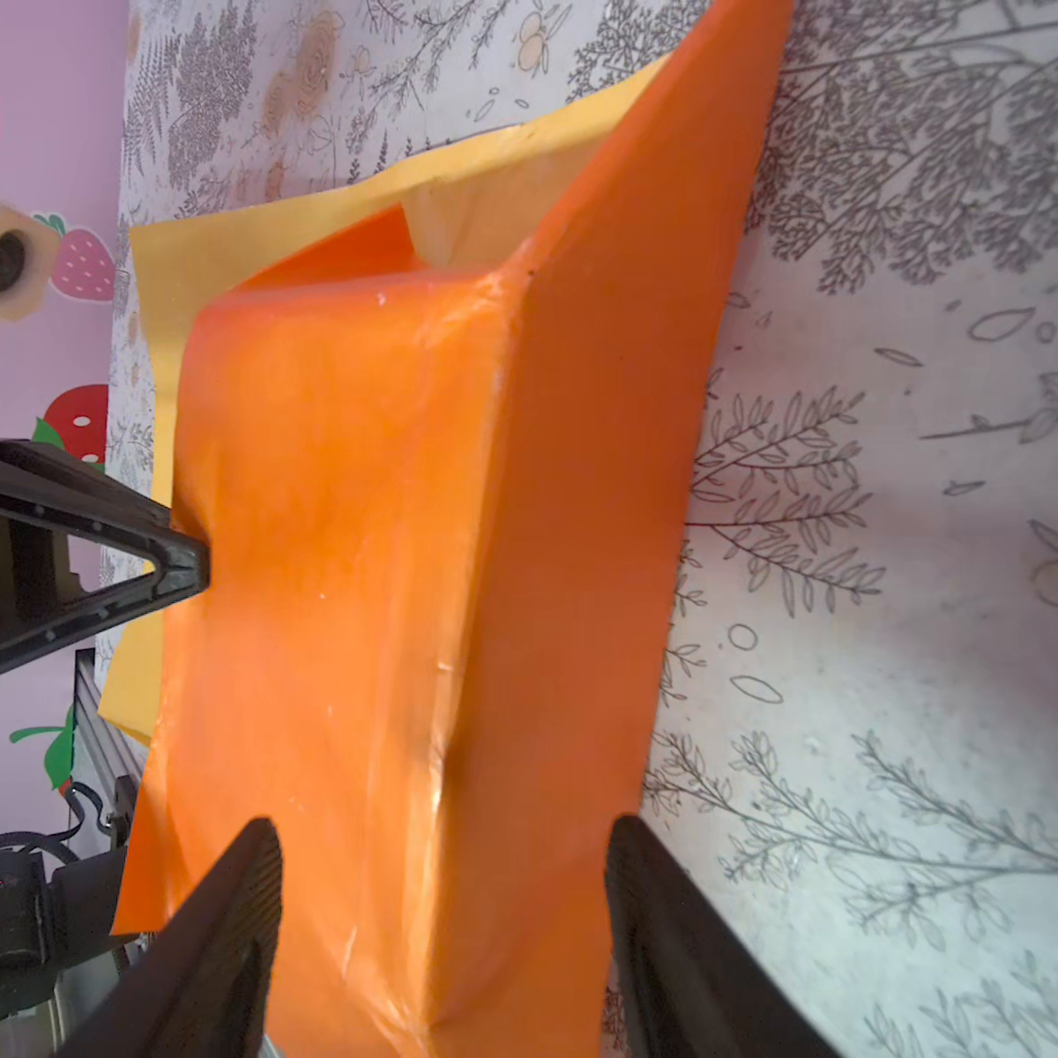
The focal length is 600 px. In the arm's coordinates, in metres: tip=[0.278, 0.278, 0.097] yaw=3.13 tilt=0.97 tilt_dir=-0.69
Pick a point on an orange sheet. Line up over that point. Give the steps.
Orange sheet: at (439, 428)
Spot straight below the gripper: (689, 744)
Error right in the image ≈ -0.011 m
Error up in the image ≈ 0.068 m
Image right, in the arm's axes = (cos(yaw), sin(yaw)) = (cos(3.13), sin(3.13)) = (-1.000, 0.012)
Image up, in the arm's axes = (-sin(yaw), cos(yaw)) = (-0.012, -1.000)
Move = error right × image right + error up × image up = -0.011 × (-1.000, 0.012) + 0.068 × (-0.012, -1.000) = (0.010, -0.068) m
Goal = tip + move = (0.278, 0.278) + (0.010, -0.068) = (0.288, 0.210) m
Distance to move = √(0.010² + (-0.068)²) = 0.069 m
Lined up before the move (within 0.02 m)? 0.069 ≥ 0.02, so no
